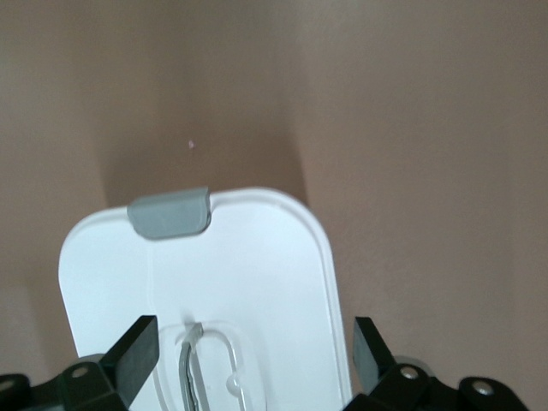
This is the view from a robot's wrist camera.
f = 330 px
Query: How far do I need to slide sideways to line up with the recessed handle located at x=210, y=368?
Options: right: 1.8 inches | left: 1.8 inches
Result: left: 1.8 inches
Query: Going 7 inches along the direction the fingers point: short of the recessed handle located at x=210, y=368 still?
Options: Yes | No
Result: No
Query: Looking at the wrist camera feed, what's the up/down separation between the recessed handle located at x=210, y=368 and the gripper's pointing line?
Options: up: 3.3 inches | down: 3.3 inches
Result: down: 3.3 inches
